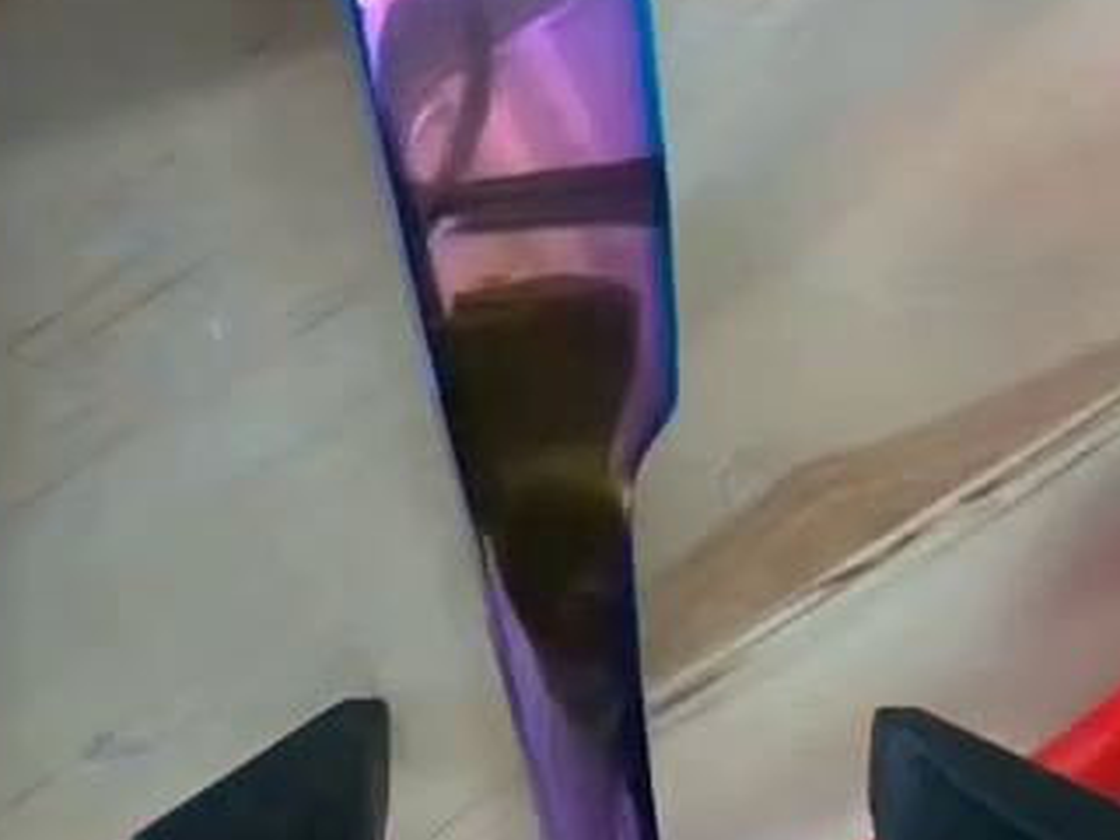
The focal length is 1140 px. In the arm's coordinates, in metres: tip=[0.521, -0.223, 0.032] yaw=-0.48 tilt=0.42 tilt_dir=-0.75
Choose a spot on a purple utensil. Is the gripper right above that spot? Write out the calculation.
Purple utensil: at (498, 5)
Spot straight below the gripper: (624, 756)
Offset right in the picture: about -0.013 m
Offset up in the picture: about 0.066 m
Picture right, in the arm's axes = (cos(yaw), sin(yaw)) = (cos(-0.48), sin(-0.48)) = (0.887, -0.462)
Picture up, in the arm's axes = (-sin(yaw), cos(yaw)) = (0.462, 0.887)
Move = offset right * picture right + offset up * picture up = -0.013 * (0.887, -0.462) + 0.066 * (0.462, 0.887) = (0.019, 0.065) m
Target = tip + move = (0.521, -0.223) + (0.019, 0.065) = (0.540, -0.158) m
Length of the move = sqrt(0.019^2 + 0.065^2) = 0.068 m
Lined up (within 0.02 m)? 0.068 >= 0.02, so no
